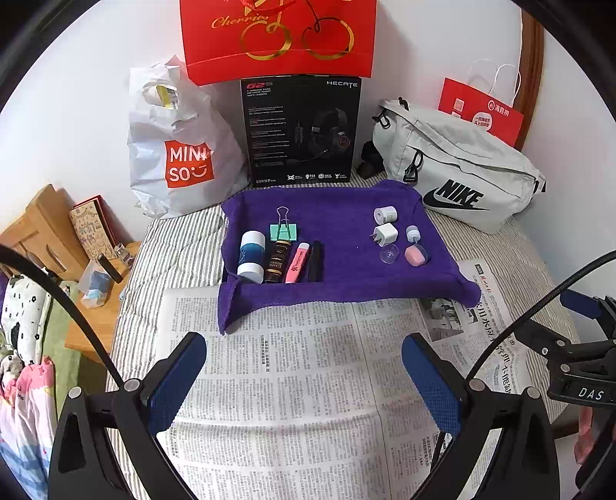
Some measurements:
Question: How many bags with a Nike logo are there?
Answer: There is one bag with a Nike logo.

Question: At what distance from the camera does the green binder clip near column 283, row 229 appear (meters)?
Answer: about 0.365 m

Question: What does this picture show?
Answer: A robot gripper is over a table covered with striped cloth and newspaper, with small items on a purple cloth and bags and a black box behind them.

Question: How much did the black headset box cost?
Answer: The photo doesn't show its price, so I can't tell.

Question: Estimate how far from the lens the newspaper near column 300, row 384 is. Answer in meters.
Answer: about 0.242 m

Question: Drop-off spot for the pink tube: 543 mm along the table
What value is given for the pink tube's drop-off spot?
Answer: 543 mm

